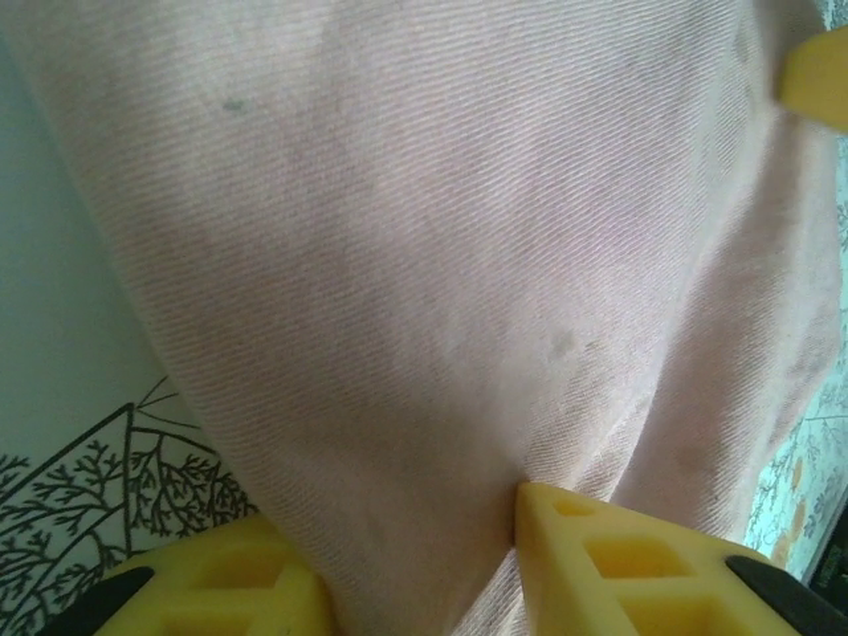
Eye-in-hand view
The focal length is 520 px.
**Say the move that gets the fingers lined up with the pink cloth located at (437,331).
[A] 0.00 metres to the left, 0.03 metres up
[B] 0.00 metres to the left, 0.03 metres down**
A

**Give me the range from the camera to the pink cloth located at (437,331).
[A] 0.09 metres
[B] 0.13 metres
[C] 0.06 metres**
A

